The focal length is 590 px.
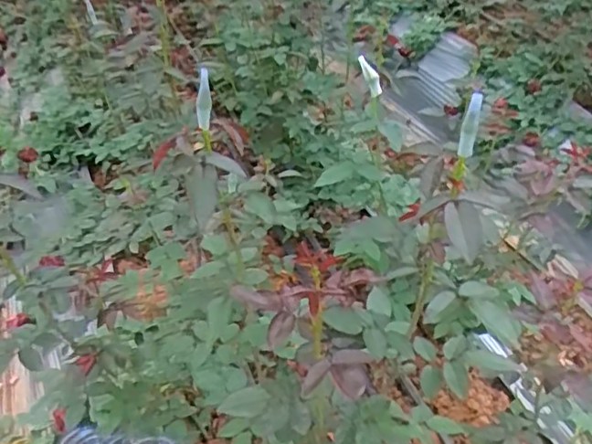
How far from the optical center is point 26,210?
5.034 ft

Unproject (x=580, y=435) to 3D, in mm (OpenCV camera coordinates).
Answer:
(537, 403, 1112)

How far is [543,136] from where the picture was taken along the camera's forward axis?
200.7 cm

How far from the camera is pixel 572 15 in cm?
197.4

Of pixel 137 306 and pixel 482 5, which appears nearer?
pixel 137 306

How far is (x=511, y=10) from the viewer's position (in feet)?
8.330

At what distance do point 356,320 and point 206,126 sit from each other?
254 mm

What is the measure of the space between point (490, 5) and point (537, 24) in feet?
1.263

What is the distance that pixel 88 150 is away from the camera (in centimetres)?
162.1

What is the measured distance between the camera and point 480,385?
3.817 ft

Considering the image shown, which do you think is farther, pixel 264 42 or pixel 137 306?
pixel 264 42

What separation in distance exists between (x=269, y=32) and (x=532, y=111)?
101.0cm

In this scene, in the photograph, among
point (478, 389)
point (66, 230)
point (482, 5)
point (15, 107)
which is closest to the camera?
point (478, 389)

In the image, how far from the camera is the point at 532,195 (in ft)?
2.959

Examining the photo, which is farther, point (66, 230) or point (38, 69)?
point (38, 69)

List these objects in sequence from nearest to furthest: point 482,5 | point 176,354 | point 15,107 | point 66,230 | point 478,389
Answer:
point 176,354
point 478,389
point 66,230
point 15,107
point 482,5

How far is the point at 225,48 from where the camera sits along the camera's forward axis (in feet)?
4.302

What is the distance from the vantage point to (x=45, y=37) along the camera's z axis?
1.872 metres

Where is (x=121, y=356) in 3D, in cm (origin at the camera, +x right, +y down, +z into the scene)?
(-22.9, 17.7, 77.6)

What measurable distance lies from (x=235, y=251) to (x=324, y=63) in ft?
2.940

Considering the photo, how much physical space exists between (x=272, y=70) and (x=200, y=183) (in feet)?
3.030

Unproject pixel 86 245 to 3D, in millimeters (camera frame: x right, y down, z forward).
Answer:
(-493, 55, 1386)

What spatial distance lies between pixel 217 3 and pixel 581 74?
4.187 feet
